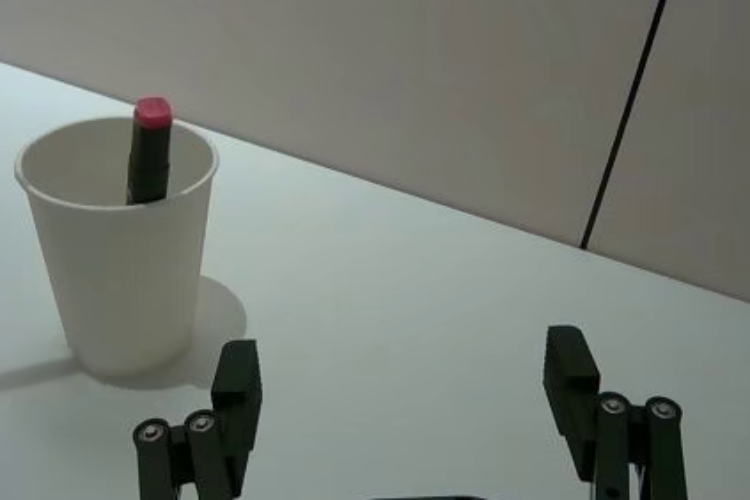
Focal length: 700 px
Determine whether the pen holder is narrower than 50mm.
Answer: no
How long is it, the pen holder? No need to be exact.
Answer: 128mm
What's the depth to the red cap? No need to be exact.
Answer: 270mm
